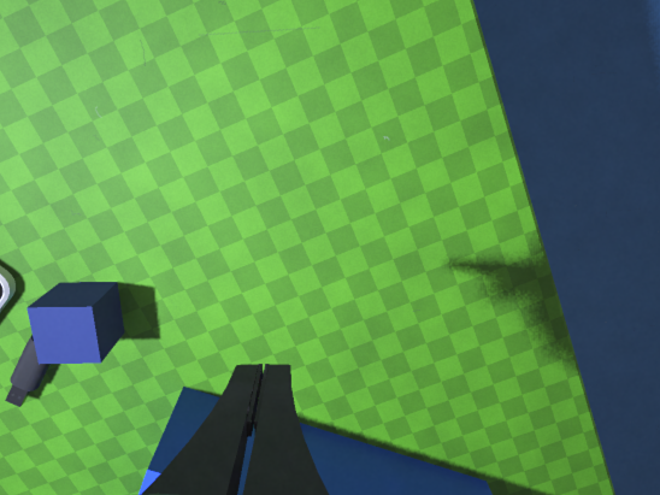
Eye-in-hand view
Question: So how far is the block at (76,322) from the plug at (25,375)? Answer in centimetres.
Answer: My estimate is 5.8 centimeters.

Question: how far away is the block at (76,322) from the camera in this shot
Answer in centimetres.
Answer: Somewhere near 20.6 centimeters.

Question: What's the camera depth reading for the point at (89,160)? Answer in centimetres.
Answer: Around 21.1 centimeters.

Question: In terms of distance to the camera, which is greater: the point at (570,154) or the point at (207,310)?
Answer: The farther one is the point at (570,154).

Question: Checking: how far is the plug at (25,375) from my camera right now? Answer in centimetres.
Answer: Depth: 23.4 centimeters.

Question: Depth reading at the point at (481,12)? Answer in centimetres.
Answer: 79.8 centimeters.

